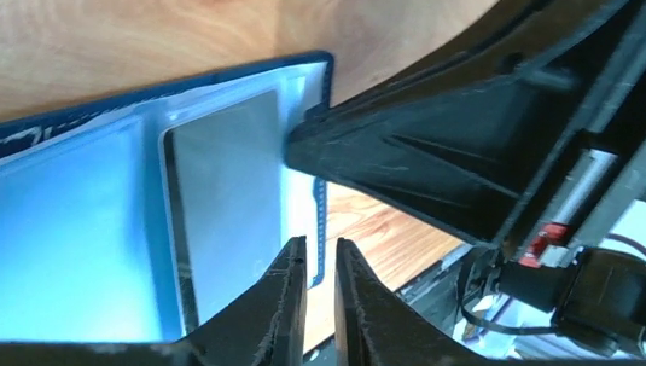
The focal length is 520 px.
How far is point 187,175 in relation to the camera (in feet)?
0.512

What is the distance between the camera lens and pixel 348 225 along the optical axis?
0.861 feet

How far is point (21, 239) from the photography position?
0.405 feet

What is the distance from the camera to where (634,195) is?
0.518 ft

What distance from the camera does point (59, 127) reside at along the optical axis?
123mm

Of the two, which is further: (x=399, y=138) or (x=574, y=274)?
(x=574, y=274)

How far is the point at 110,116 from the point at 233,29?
0.157ft

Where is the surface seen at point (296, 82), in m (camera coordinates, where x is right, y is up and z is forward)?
(-0.009, 0.036, 0.186)

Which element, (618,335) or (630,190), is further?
(618,335)

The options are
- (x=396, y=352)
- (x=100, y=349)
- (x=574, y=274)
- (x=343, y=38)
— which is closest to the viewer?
(x=100, y=349)

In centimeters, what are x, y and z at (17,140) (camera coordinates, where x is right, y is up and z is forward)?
(-6.8, 0.9, 11.6)

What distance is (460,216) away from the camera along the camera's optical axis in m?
0.185

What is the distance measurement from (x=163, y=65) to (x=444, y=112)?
8.7 centimetres

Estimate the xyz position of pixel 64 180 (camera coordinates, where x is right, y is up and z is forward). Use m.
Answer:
(-0.063, 0.001, 0.128)

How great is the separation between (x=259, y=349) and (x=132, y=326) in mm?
103

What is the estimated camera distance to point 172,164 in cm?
15.0

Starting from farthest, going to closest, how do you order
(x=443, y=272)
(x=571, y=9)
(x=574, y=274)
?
(x=574, y=274)
(x=443, y=272)
(x=571, y=9)

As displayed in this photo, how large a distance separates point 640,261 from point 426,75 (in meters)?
0.372

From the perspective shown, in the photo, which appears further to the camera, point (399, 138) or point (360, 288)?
point (399, 138)

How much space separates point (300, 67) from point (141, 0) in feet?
0.217

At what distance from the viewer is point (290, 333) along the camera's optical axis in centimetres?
8.6

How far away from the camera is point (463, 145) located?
17.4 centimetres

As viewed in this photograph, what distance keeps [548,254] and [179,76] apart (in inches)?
5.11
